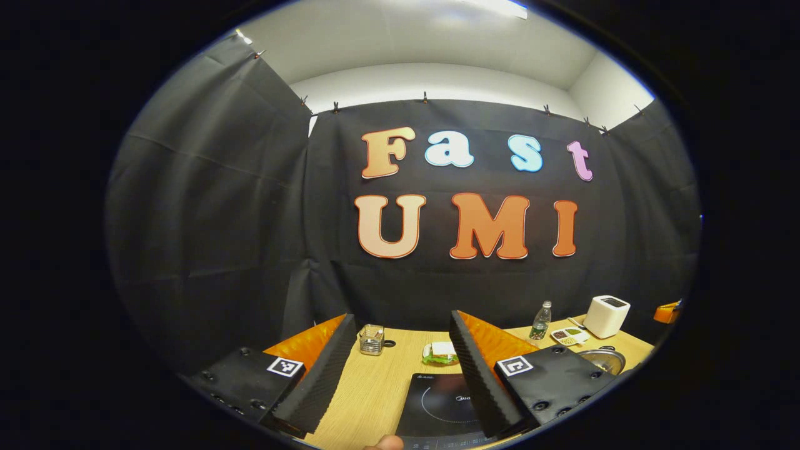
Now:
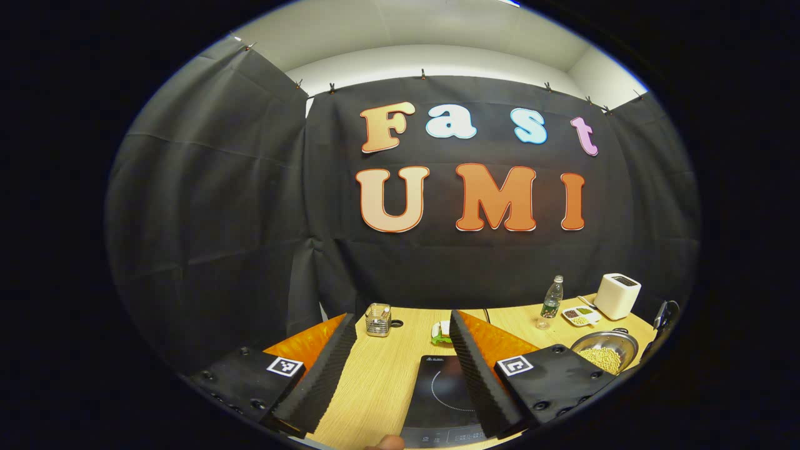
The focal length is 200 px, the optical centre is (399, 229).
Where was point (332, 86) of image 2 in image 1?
[336, 105]
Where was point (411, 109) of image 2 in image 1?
[411, 134]
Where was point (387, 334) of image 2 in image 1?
[379, 353]
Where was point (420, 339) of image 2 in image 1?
[412, 358]
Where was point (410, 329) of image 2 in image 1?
[402, 349]
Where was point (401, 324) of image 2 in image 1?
[393, 344]
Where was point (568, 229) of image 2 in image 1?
[559, 255]
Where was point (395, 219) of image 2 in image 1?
[391, 246]
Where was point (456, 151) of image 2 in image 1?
[453, 180]
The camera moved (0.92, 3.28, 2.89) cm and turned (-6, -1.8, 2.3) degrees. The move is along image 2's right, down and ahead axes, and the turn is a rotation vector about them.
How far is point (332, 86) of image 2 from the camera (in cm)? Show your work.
In image 1: (336, 105)
Lens distortion: too large to triangulate
Estimated depth: about 81.9 cm
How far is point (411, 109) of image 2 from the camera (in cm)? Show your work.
In image 1: (411, 134)
Lens distortion: too large to triangulate
Estimated depth: about 78.7 cm
